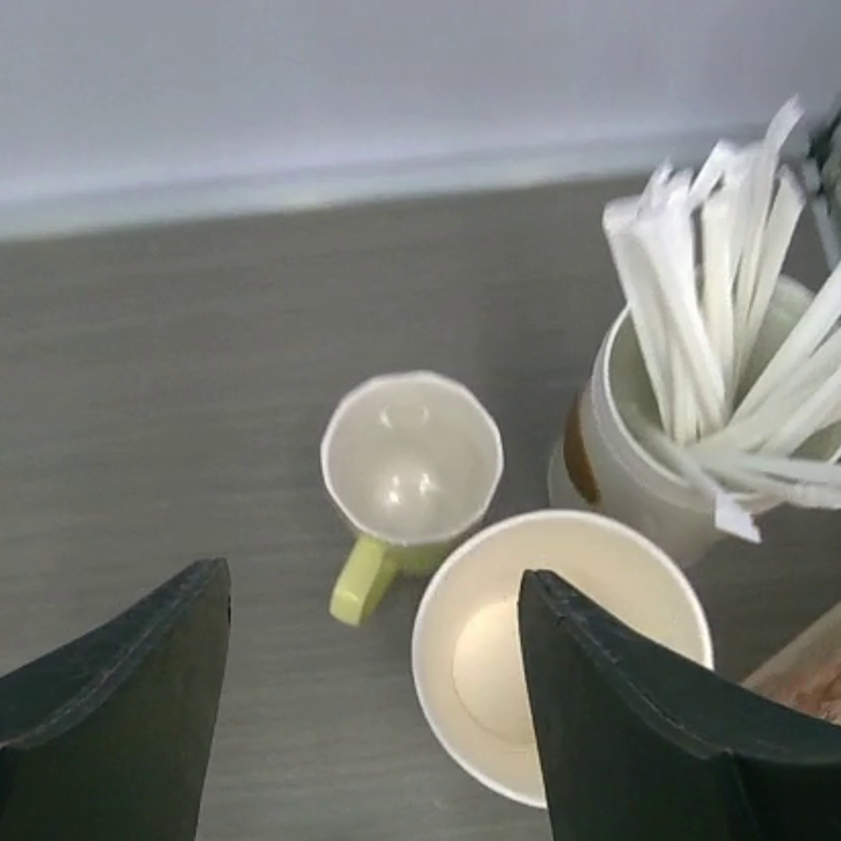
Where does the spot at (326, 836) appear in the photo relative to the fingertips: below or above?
Below.
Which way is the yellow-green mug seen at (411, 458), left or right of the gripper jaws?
Right.
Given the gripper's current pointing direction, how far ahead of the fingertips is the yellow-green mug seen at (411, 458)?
Approx. 226 mm.
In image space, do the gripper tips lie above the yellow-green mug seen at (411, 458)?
No.
